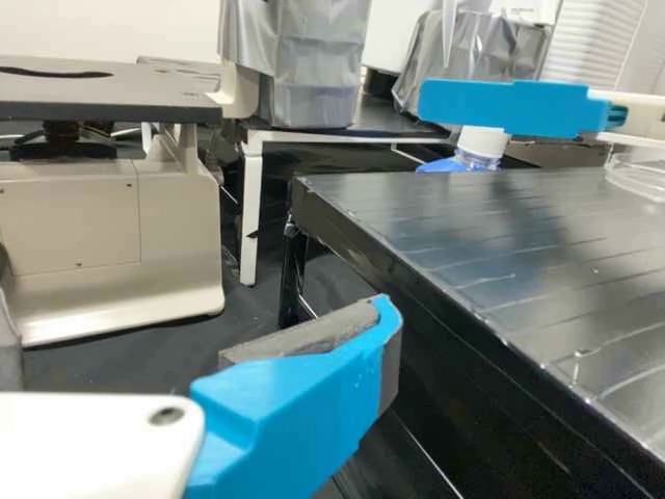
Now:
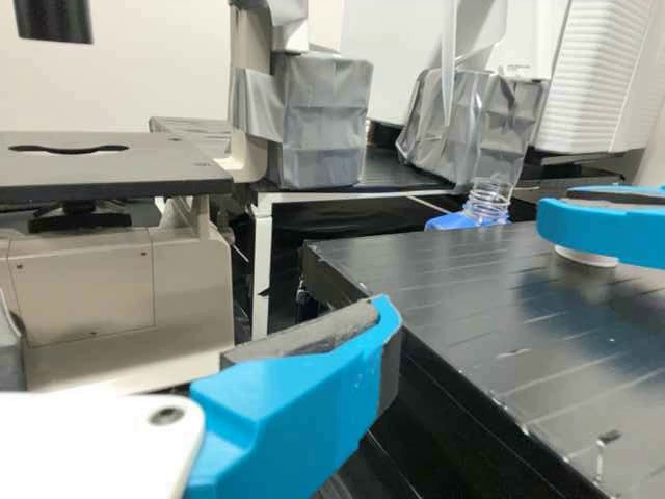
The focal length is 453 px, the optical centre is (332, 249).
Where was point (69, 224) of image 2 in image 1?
[52, 152]
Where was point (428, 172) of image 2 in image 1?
[424, 120]
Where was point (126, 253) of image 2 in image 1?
[111, 183]
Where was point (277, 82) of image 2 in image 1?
[271, 9]
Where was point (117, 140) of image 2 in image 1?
[101, 68]
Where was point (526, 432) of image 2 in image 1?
[507, 343]
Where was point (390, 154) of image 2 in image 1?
[385, 104]
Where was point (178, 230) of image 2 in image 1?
[165, 164]
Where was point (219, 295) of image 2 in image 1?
[207, 233]
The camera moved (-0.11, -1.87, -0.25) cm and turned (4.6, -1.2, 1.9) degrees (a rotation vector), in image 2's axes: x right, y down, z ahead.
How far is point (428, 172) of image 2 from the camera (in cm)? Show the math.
Same point in image 1: (424, 120)
Lens distortion: small
With the camera's turn undone = (424, 120) rotated by (-4.6, 1.2, -1.9) degrees = (428, 155)
Parallax in y = 155 - 172 = -17 px
Pixels from centre = 155 - 249 = -94 px
Depth = (focal length × move down - pixels from centre × move ahead) / parallax = (453 × (-1.87) - (-94) × (-0.25)) / (-17) = (-847.11 - 23.5) / (-17) = -870.61 / (-17) = 51.2 cm
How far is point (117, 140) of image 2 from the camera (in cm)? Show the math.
Same point in image 1: (101, 68)
Lens distortion: small
With the camera's turn undone = (101, 68) rotated by (-4.6, 1.2, -1.9) degrees = (114, 118)
Parallax in y = 118 - 140 = -22 px
Pixels from centre = 118 - 249 = -131 px
Depth = (focal length × move down - pixels from centre × move ahead) / parallax = (453 × (-1.87) - (-131) × (-0.25)) / (-22) = (-847.11 - 32.75) / (-22) = -879.86 / (-22) = 40.0 cm
